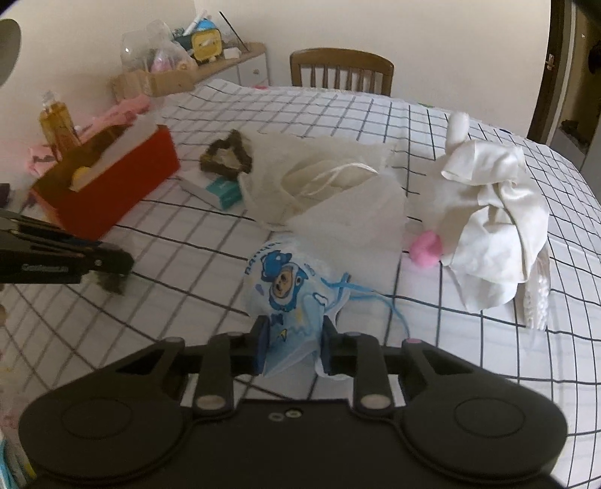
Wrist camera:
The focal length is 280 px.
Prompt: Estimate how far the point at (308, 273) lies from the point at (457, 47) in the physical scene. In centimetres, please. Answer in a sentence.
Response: The vector from the point at (457, 47) to the point at (308, 273) has a length of 129.4 centimetres.

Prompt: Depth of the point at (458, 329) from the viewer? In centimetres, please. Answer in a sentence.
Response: The point at (458, 329) has a depth from the camera of 18.2 centimetres.

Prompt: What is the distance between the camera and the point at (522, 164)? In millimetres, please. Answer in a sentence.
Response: From the lens, the point at (522, 164) is about 153 millimetres away.

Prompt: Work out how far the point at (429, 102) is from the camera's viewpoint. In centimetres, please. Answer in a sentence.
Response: Looking through the camera, the point at (429, 102) is about 102.9 centimetres away.

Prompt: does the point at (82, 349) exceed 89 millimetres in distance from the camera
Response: yes

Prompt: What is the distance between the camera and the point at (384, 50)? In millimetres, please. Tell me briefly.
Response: The point at (384, 50) sits 921 millimetres from the camera.

